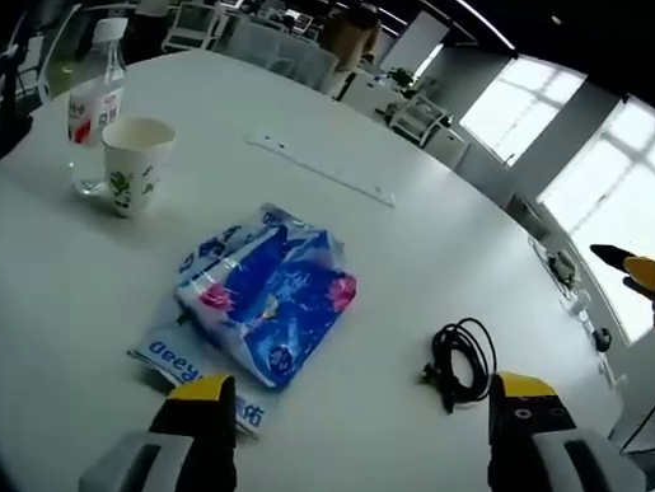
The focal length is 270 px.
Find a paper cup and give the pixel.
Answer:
(135, 165)

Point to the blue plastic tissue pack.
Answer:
(266, 295)

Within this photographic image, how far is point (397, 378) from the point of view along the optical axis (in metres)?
0.235

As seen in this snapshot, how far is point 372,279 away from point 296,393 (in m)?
0.172

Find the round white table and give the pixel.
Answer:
(62,300)

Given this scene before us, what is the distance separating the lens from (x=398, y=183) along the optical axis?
588 mm

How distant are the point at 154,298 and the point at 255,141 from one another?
1.039ft

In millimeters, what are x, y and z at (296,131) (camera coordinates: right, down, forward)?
(-68, -236, 521)

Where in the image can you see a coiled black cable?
(461,362)

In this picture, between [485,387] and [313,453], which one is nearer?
[313,453]

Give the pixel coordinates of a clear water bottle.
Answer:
(94, 102)

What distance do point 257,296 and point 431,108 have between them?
3424 mm

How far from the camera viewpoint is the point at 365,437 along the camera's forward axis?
7.02 inches

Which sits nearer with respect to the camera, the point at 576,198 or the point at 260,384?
the point at 260,384

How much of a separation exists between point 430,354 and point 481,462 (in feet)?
0.502

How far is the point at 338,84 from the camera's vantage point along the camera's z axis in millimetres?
2482

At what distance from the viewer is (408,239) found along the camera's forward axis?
17.00 inches

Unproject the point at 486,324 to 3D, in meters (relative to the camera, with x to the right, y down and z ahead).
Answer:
(0.261, 0.130, 0.375)

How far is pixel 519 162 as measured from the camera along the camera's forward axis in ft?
7.994

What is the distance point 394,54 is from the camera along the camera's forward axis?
4.507 meters

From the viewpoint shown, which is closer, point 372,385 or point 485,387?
point 372,385

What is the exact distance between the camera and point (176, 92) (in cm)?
42.3
